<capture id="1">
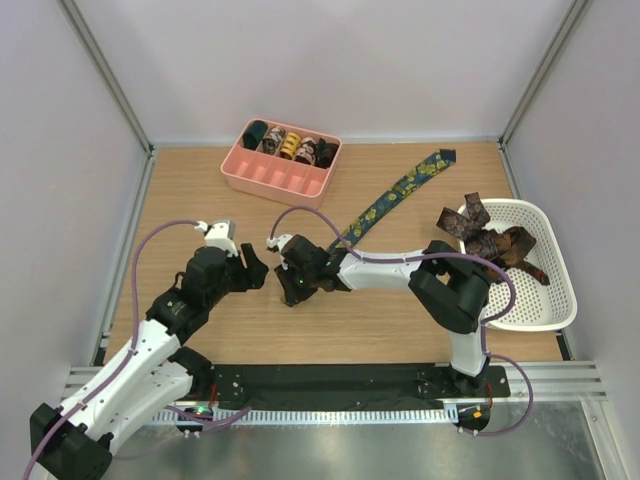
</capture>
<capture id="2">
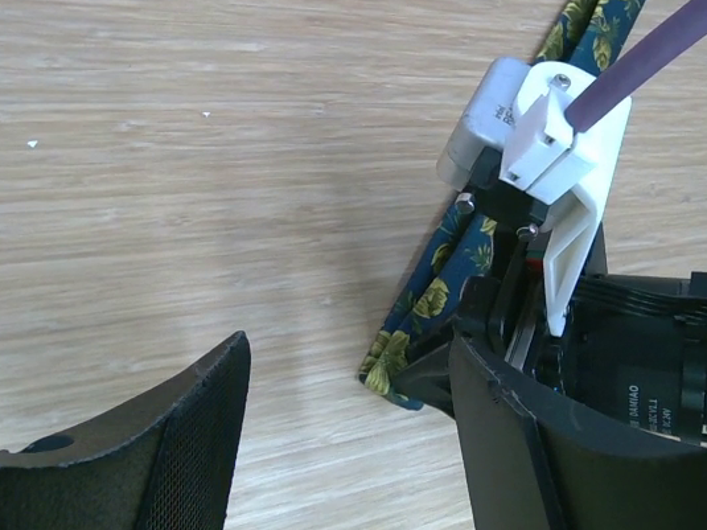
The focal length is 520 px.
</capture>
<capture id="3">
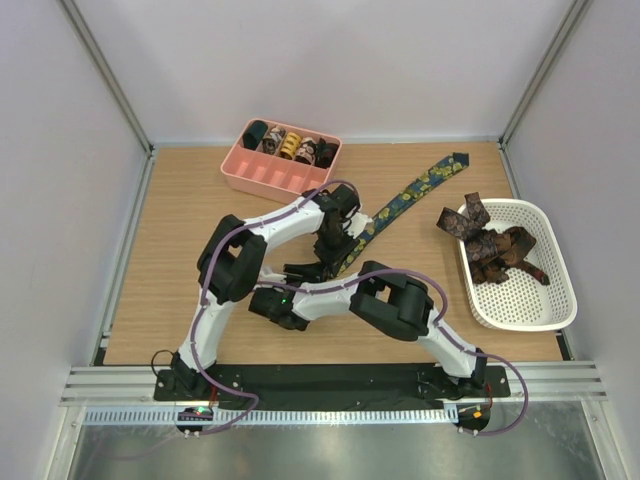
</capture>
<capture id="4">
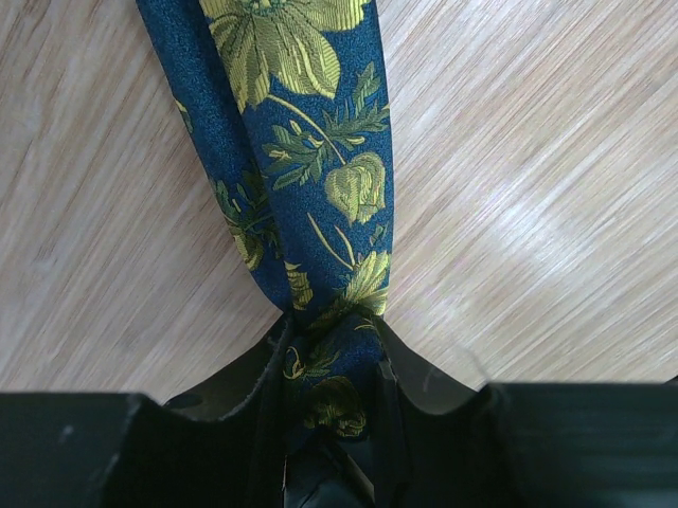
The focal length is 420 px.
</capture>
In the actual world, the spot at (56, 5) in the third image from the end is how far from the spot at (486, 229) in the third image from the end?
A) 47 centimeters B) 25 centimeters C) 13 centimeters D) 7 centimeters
B) 25 centimeters

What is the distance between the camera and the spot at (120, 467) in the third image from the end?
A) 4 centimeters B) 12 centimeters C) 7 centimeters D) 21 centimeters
C) 7 centimeters

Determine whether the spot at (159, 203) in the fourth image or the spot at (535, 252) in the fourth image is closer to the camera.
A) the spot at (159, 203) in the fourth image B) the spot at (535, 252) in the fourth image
A) the spot at (159, 203) in the fourth image

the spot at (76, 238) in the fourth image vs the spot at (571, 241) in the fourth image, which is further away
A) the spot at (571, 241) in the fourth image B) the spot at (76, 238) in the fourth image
A) the spot at (571, 241) in the fourth image

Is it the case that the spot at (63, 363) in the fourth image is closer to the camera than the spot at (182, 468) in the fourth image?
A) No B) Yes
A) No

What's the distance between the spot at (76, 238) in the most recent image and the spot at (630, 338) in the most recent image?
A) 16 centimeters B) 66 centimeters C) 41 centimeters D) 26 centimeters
D) 26 centimeters

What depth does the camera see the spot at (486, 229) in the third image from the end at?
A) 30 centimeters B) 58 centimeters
A) 30 centimeters

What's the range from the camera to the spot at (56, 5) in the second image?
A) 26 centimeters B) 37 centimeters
A) 26 centimeters

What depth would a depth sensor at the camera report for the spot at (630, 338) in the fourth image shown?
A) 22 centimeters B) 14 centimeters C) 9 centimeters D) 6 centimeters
A) 22 centimeters

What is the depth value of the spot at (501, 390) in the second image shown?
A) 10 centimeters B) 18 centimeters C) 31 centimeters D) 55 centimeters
A) 10 centimeters

